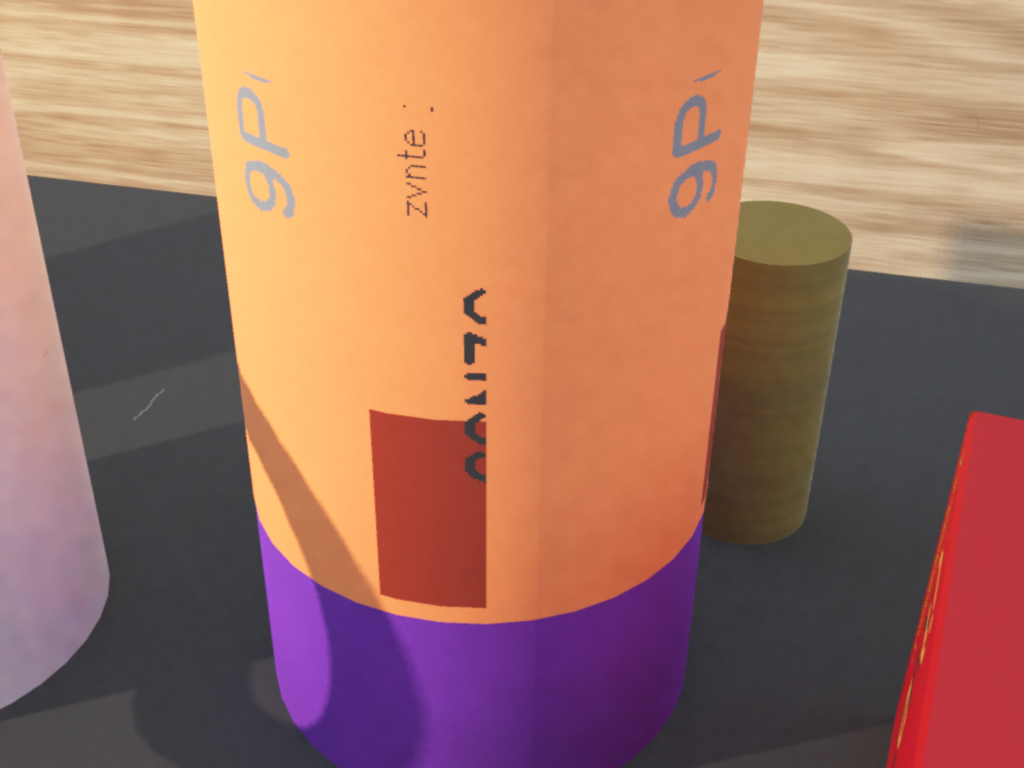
Operator: For the log: distance between the spot at column 799, row 640 and the cylinder @ column 774, row 369? Measure in centimetres. Answer in JSON.
Robot: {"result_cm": 5.1}
Operator: Distance of the spot at column 487, row 474 relative to the spot at column 467, row 381? Measure in centimetres. Answer in JSON.
Robot: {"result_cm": 1.5}
Operator: How far back from the lens is the spot at column 408, row 361? Measure in centimetres. Answer in JSON.
Robot: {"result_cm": 16.1}
Operator: Find the distance between the spot at column 936, row 443 and the camera. Measure in centimetres. Answer in JSON.
Robot: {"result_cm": 29.3}
Operator: Depth-wise, how much farther is the cylinder @ column 774, row 369 than the spot at column 487, row 474? Measure in centimetres. Answer in JSON.
Robot: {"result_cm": 7.0}
Operator: Camera-wise, the spot at column 467, row 381 or the spot at column 799, row 640, which is closer? Answer in JSON.
Robot: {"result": "spot at column 467, row 381"}
Operator: What's the straight distance from the spot at column 305, row 198 over to the spot at column 408, row 361? Measure in centimetres. Answer in JSON.
Robot: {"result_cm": 2.4}
Operator: how far away is the spot at column 375, row 361 from the camera in this shot
Measure in centimetres. Answer in JSON.
Robot: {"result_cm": 16.2}
